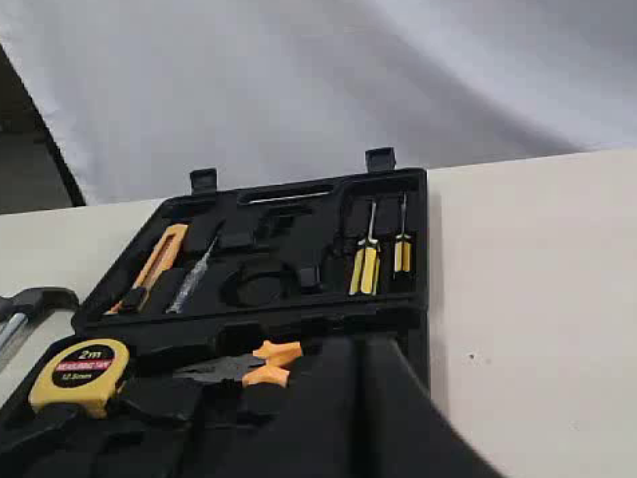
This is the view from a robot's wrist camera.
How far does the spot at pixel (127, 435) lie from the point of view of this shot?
39.4 centimetres

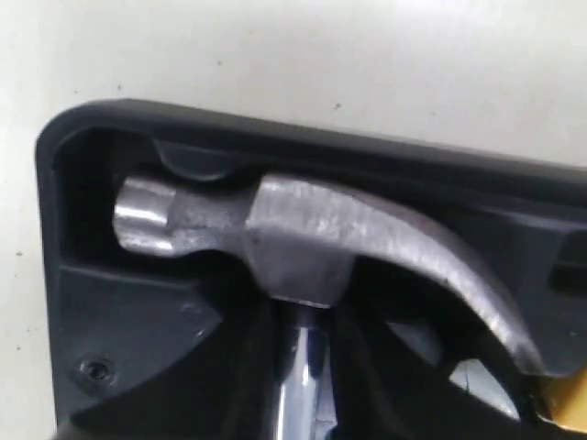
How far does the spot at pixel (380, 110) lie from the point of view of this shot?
11.5 centimetres

